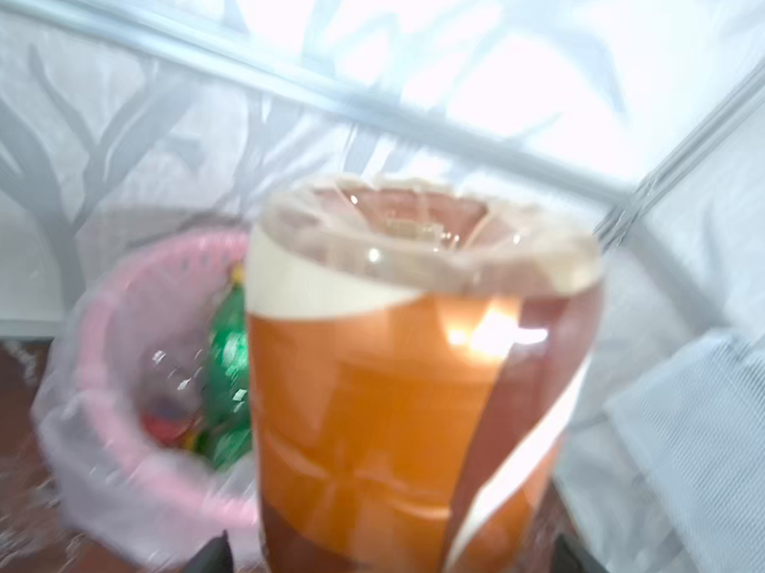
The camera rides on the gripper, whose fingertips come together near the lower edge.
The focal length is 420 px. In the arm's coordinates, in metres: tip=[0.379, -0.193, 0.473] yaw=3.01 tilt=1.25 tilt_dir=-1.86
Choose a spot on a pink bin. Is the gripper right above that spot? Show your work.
Pink bin: at (147, 499)
Spot straight below the gripper: (388, 565)
Gap right in the picture: about -0.066 m
Gap up in the picture: about 0.082 m
Picture right, in the arm's axes = (cos(yaw), sin(yaw)) = (cos(3.01), sin(3.01)) = (-0.991, 0.131)
Picture up, in the arm's axes = (-sin(yaw), cos(yaw)) = (-0.131, -0.991)
Move = gap right * picture right + gap up * picture up = -0.066 * (-0.991, 0.131) + 0.082 * (-0.131, -0.991) = (0.055, -0.090) m
Target = tip + move = (0.379, -0.193) + (0.055, -0.090) = (0.434, -0.283) m
Length of the move = sqrt(0.055^2 + (-0.090)^2) = 0.105 m
Lined up (within 0.02 m)? 0.105 >= 0.02, so no
